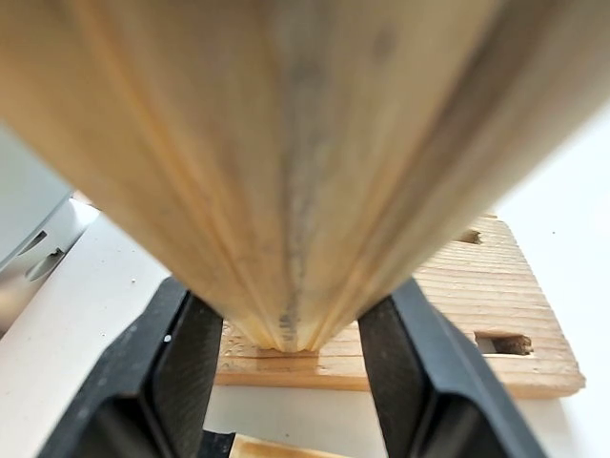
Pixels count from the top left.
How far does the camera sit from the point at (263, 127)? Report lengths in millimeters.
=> 37 millimeters from the camera.
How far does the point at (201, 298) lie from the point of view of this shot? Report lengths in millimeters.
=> 69 millimeters or so.
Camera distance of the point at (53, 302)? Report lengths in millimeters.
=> Roughly 174 millimeters.
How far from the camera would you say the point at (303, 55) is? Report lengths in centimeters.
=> Around 3.1 centimeters.
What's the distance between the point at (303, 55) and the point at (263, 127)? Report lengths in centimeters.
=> Straight line: 0.9 centimeters.
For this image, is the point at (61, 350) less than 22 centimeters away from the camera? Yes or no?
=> yes
